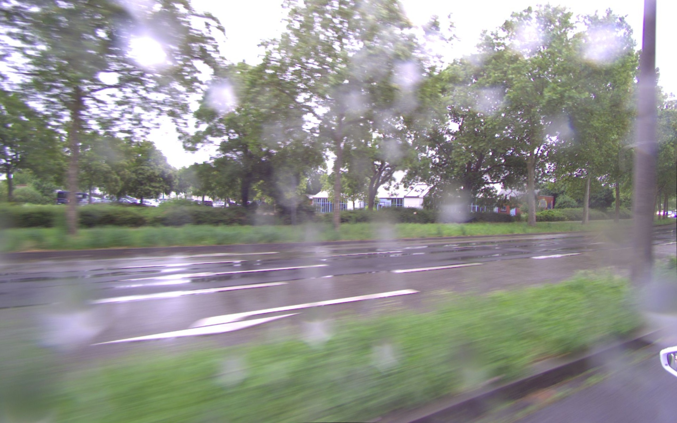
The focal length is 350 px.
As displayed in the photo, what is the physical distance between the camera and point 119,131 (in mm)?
16470

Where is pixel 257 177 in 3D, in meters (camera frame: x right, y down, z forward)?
(-5.77, -2.40, 23.86)

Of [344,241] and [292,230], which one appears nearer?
[344,241]

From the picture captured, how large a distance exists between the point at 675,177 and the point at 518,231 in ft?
183

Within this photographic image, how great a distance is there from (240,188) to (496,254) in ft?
79.8

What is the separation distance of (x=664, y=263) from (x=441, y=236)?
12366mm

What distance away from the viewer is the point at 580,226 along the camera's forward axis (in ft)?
100

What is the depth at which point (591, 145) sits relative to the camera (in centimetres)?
3487

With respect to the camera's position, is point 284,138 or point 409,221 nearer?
point 284,138

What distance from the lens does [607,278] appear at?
18.9ft

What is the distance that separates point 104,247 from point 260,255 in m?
5.42

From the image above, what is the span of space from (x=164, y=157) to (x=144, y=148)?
3696 cm

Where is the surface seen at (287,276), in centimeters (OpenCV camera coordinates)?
(-124, 137, 797)

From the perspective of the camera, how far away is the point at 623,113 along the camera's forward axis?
17.8 ft

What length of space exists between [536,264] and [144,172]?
4960 cm

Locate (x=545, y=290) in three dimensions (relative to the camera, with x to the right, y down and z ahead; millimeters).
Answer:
(2871, 1029, 4872)

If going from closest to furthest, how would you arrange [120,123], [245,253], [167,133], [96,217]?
1. [245,253]
2. [167,133]
3. [120,123]
4. [96,217]

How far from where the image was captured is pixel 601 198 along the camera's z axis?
208 feet

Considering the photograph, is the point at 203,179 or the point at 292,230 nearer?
the point at 292,230

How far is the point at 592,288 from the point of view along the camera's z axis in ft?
17.2

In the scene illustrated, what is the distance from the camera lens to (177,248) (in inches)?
501

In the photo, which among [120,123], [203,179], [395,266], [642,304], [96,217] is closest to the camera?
[642,304]

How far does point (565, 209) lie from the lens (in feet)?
172
